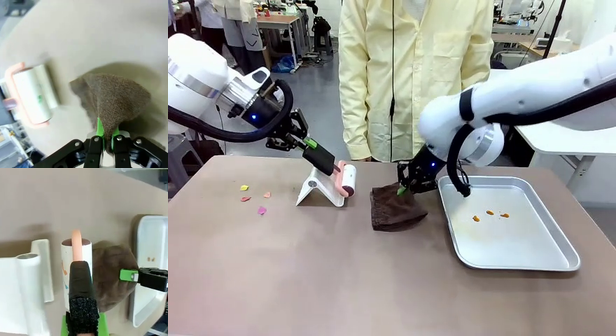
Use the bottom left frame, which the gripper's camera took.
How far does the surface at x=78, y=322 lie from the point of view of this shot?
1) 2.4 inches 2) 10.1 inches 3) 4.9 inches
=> 3) 4.9 inches
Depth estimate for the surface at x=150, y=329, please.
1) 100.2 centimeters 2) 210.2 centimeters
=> 2) 210.2 centimeters
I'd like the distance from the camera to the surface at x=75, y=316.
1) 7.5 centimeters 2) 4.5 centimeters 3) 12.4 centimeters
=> 3) 12.4 centimeters
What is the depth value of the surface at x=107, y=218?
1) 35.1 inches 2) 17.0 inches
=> 2) 17.0 inches
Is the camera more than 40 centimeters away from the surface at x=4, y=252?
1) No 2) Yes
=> 1) No
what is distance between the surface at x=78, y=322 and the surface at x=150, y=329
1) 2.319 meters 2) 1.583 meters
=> 1) 2.319 meters
